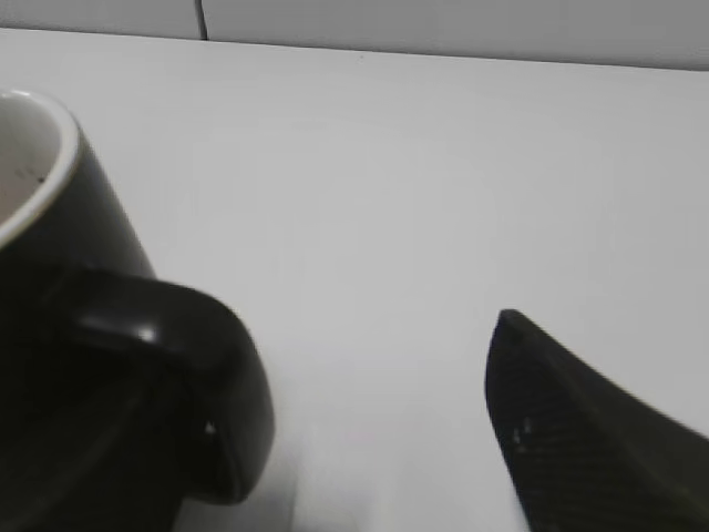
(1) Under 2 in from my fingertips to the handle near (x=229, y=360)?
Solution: yes
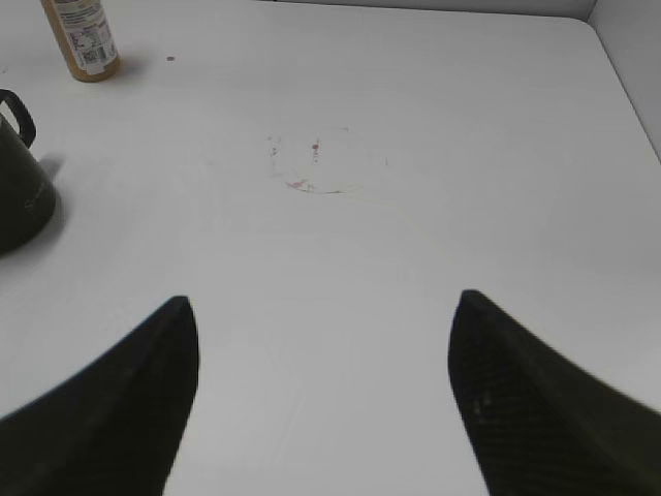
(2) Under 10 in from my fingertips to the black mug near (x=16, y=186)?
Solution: no
